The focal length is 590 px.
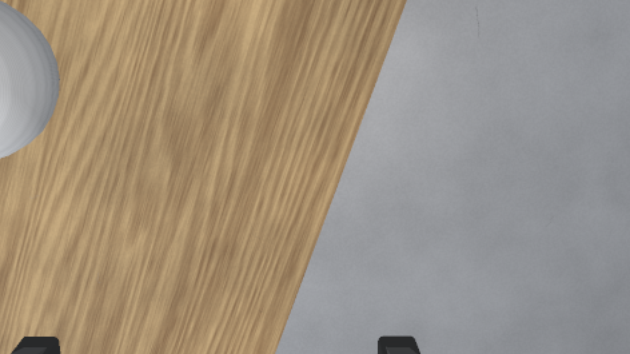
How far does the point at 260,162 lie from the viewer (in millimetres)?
202

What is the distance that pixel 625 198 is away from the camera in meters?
0.22

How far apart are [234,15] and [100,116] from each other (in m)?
0.06

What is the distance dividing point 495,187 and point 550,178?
20 mm

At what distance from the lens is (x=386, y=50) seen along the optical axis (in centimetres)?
19.6

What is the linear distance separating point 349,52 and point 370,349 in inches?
4.35

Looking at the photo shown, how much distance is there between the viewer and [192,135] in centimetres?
19.8

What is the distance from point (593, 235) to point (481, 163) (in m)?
0.05

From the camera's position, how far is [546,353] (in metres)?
0.23

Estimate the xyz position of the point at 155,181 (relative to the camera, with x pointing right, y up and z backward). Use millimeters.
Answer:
(-55, -1, -201)

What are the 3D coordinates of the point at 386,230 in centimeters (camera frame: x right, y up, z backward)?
(2.5, -1.9, -21.4)

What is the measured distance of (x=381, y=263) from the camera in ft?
0.71

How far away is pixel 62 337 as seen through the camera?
0.21 meters

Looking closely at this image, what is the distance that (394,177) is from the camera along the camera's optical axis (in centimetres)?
20.9

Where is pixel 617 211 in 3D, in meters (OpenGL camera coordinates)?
(0.109, -0.012, -0.220)

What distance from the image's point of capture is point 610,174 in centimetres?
21.6
